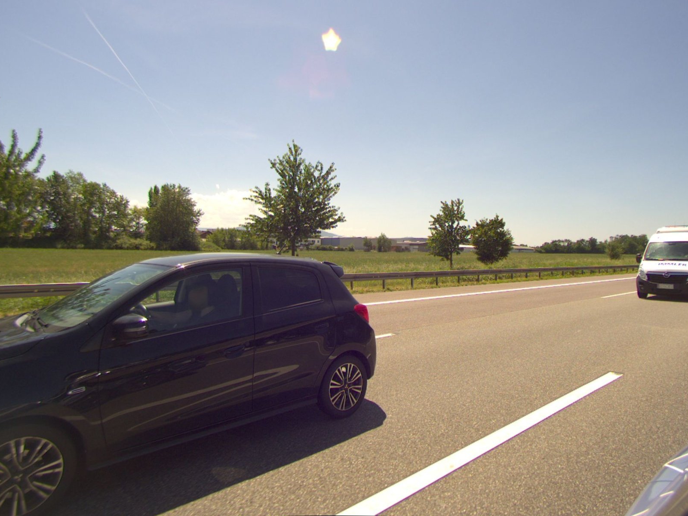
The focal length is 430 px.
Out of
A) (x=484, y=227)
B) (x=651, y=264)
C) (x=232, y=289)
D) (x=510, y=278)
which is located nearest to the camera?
(x=232, y=289)

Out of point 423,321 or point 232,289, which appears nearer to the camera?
point 232,289

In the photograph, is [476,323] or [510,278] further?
[510,278]

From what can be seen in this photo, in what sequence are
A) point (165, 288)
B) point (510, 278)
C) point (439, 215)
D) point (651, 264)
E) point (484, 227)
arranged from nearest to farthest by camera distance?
point (165, 288)
point (651, 264)
point (510, 278)
point (439, 215)
point (484, 227)

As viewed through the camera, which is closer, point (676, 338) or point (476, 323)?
point (676, 338)

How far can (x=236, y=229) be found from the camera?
2100 centimetres

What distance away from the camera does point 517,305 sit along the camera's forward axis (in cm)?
1258

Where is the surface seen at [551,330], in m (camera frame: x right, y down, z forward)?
(4.10, 1.38, 8.55)

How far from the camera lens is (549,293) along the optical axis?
16.6 m

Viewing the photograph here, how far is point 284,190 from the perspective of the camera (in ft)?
72.7

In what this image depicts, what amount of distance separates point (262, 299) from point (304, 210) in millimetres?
19159

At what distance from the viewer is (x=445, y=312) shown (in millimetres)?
11171

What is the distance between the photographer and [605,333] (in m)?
8.31

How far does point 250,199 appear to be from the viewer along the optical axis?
2224 centimetres

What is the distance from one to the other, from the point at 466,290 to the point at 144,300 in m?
15.4

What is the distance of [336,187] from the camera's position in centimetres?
2327

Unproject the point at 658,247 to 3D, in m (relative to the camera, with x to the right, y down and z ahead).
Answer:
(12.47, -0.43, 17.21)

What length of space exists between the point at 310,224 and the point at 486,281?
32.9 feet

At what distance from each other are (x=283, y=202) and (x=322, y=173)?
131 inches

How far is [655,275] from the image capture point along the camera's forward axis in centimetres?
1548

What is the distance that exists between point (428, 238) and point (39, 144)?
25.0 meters

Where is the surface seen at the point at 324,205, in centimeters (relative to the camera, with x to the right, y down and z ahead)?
(-104, -272, 2282)

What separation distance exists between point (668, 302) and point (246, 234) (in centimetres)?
1696
